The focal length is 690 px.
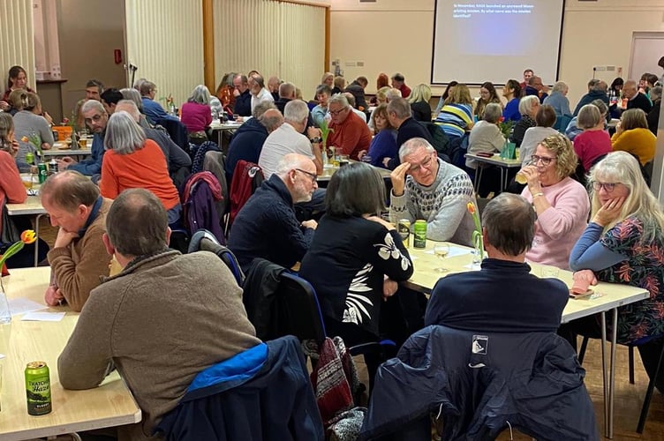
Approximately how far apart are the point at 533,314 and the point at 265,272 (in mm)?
977

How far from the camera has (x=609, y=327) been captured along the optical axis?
312 centimetres

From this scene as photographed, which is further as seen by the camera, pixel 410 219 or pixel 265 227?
pixel 410 219

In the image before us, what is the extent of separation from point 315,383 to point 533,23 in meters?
12.4

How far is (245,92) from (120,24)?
2917 mm

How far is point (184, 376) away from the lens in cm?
196

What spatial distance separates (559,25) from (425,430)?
497 inches

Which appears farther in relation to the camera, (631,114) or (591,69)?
(591,69)

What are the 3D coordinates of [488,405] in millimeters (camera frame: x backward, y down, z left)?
(-2135, 575, -487)

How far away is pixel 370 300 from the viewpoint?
2949 millimetres

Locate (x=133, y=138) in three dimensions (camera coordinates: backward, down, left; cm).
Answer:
(-444, -53, 128)

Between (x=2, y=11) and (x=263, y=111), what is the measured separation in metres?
4.07

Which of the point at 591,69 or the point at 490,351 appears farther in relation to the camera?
the point at 591,69

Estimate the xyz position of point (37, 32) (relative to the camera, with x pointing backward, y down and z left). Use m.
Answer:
(-10.43, -2.86, 4.47)

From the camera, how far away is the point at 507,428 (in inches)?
85.3

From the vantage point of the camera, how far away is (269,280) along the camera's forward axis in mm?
2553

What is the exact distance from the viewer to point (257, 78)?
967 centimetres

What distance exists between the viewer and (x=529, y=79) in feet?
36.6

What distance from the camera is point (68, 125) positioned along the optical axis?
23.4 feet

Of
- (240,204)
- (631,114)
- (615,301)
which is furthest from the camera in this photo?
(631,114)

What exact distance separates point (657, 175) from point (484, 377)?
2724mm

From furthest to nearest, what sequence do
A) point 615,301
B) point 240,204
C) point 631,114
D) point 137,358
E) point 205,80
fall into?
1. point 205,80
2. point 631,114
3. point 240,204
4. point 615,301
5. point 137,358

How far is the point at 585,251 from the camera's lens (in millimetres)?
3000
